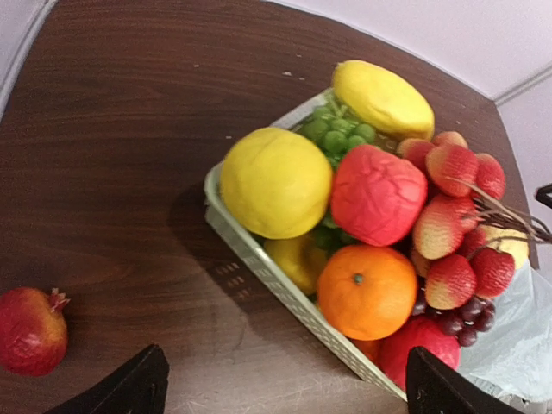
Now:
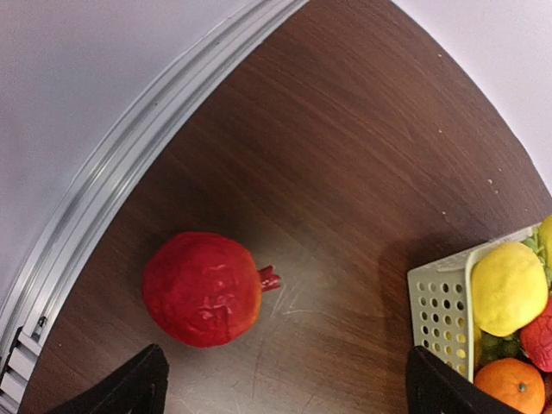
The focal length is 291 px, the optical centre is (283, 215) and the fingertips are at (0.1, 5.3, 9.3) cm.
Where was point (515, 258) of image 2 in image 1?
[240, 153]
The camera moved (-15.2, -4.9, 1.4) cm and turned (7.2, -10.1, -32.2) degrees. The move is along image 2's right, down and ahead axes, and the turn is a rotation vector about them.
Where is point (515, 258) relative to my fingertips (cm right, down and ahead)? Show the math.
Same point in image 1: (240, 153)
Lens distortion: too large to triangulate
Depth ≈ 17.0 cm
Right of the camera ≈ 17.5 cm
Down from the camera ≈ 3.2 cm
From the fingertips = (right, down, depth) - fingertips = (17.5, 3.2, 17.0) - (0.1, 5.3, 9.3) = (17.4, -2.1, 7.7) cm
Between the fingers? no
